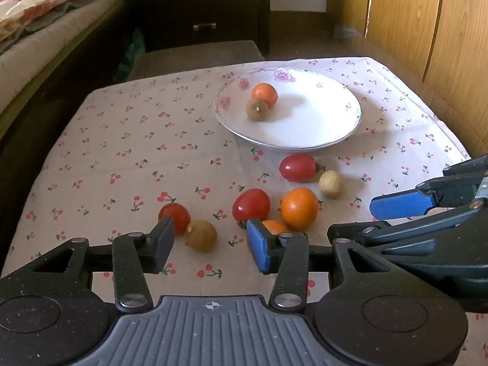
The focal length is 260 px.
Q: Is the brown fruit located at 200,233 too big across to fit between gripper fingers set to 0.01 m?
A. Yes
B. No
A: A
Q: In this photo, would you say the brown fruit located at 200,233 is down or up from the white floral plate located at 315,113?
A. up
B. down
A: B
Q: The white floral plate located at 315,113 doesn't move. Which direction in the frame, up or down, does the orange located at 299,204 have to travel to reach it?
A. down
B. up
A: B
